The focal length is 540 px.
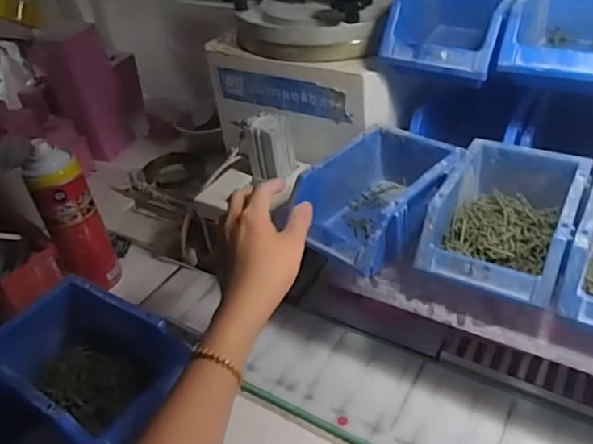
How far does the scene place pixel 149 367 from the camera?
1.694 feet

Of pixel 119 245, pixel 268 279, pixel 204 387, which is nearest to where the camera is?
pixel 204 387

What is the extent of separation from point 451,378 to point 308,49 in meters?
0.407

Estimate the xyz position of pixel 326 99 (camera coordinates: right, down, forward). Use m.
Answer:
(0.037, -0.150, 0.655)

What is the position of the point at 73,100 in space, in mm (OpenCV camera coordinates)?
(-386, -211, 943)

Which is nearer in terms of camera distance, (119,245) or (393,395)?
(393,395)

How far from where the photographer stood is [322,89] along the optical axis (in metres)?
0.650

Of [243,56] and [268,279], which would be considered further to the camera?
[243,56]

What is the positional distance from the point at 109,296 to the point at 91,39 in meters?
0.555

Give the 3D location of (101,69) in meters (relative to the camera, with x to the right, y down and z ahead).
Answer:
(-0.343, -0.269, 0.956)

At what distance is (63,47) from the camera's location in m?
0.905

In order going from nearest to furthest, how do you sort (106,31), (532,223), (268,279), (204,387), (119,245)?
(204,387)
(268,279)
(532,223)
(119,245)
(106,31)

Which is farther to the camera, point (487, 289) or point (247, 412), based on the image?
point (247, 412)

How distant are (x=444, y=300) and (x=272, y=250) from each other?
0.568ft

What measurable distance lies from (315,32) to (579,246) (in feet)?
1.245

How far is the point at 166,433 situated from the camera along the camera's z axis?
36.9 centimetres

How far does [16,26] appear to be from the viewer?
103.3cm

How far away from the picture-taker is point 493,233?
521mm

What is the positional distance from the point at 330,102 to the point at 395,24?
12.1 centimetres

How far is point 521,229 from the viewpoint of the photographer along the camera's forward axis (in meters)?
0.527

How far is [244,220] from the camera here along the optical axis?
470 millimetres

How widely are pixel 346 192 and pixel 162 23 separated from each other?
779mm

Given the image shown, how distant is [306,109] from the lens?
688 mm
